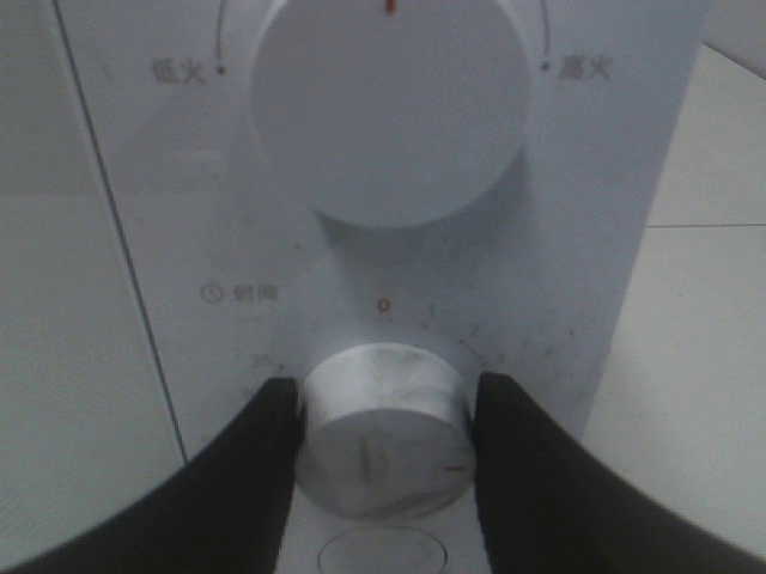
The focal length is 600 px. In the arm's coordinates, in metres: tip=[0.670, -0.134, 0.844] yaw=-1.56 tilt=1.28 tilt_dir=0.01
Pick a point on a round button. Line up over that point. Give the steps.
Round button: at (383, 556)
Going straight down, the gripper lands at: (383, 418)
Error right in the picture ~ 0.002 m
Error up in the picture ~ 0.002 m
Picture right, in the arm's axes = (cos(yaw), sin(yaw)) = (cos(-1.56), sin(-1.56)) = (0.011, -1.000)
Picture up, in the arm's axes = (-sin(yaw), cos(yaw)) = (1.000, 0.011)
Move = error right * picture right + error up * picture up = 0.002 * (0.011, -1.000) + 0.002 * (1.000, 0.011) = (0.002, -0.002) m
Goal = tip + move = (0.670, -0.134) + (0.002, -0.002) = (0.672, -0.136) m
Length of the move = sqrt(0.002**2 + (-0.002)**2) = 0.003 m
Already lined up (within 0.02 m)? 0.003 < 0.02, so yes
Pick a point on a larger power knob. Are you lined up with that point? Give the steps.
Larger power knob: at (388, 108)
Going straight down, the gripper lands at: (383, 418)
Error right in the picture ~ -0.001 m
Error up in the picture ~ 0.005 m
Picture right, in the arm's axes = (cos(yaw), sin(yaw)) = (cos(-1.56), sin(-1.56)) = (0.011, -1.000)
Picture up, in the arm's axes = (-sin(yaw), cos(yaw)) = (1.000, 0.011)
Move = error right * picture right + error up * picture up = -0.001 * (0.011, -1.000) + 0.005 * (1.000, 0.011) = (0.005, 0.001) m
Goal = tip + move = (0.670, -0.134) + (0.005, 0.001) = (0.675, -0.133) m
Length of the move = sqrt(0.005**2 + 0.001**2) = 0.005 m
Lined up (within 0.02 m)? 0.005 < 0.02, so yes
